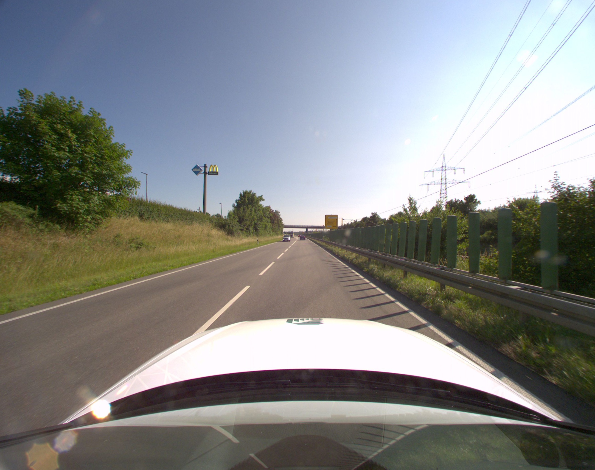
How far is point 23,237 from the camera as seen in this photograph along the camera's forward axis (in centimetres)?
876

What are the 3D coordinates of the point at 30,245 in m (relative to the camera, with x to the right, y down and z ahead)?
(-10.22, 0.46, 8.39)

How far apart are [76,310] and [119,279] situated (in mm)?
3270

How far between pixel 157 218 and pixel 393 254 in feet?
70.8

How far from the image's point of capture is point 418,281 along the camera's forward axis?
654cm

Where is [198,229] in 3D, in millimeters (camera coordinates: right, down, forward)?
(-11336, -437, 24575)

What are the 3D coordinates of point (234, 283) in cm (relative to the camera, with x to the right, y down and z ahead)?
(-212, 155, 698)

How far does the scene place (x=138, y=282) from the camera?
731cm

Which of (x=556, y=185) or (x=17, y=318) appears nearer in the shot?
(x=17, y=318)

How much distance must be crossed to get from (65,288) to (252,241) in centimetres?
2860

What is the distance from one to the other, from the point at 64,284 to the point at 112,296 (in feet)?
8.51

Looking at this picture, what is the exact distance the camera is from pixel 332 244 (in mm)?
25447

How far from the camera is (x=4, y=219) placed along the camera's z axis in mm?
8523

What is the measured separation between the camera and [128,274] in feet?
27.1

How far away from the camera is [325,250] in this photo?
21173mm

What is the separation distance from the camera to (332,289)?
6.13m

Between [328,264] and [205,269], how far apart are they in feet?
19.2

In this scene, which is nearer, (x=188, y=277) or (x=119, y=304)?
(x=119, y=304)

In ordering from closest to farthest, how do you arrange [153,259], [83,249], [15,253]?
[15,253], [83,249], [153,259]

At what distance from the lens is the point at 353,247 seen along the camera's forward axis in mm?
15347

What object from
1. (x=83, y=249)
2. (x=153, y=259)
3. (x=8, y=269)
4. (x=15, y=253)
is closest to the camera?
(x=8, y=269)

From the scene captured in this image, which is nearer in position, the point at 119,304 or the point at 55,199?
the point at 119,304

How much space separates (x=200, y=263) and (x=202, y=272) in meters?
3.26
